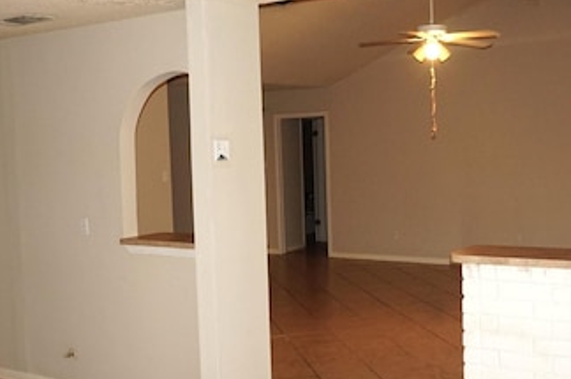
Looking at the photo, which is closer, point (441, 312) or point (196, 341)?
point (196, 341)

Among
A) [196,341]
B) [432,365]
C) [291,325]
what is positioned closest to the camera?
[196,341]

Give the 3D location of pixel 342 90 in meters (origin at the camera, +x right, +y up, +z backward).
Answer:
(0.77, 1.32, -10.03)

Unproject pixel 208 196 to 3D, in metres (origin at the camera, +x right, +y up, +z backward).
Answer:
(-0.37, -0.04, -3.71)

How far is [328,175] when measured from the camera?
407 inches

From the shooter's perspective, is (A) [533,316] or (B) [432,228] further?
(B) [432,228]

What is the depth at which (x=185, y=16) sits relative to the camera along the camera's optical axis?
3.95 m

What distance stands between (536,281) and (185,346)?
2.02 metres

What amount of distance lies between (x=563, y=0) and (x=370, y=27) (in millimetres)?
2199

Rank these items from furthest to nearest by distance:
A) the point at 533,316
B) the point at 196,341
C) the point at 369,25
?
the point at 369,25, the point at 196,341, the point at 533,316

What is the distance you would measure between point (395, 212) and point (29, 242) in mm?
5626

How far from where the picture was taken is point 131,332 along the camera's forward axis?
450cm

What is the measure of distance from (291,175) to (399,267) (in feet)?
8.13

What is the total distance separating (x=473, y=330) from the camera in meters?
3.33

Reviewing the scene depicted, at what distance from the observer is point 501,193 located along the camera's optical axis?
348 inches

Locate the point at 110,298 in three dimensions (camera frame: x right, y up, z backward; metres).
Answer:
(-1.06, -0.66, -4.61)

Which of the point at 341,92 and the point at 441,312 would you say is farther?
the point at 341,92

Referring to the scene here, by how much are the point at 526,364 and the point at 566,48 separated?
6.00 meters

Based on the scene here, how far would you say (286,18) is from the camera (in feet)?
24.1

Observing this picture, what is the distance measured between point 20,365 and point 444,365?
9.54ft

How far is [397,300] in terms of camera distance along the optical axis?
7.39m

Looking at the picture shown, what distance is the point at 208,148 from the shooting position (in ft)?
12.2

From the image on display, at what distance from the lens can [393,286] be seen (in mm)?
8106
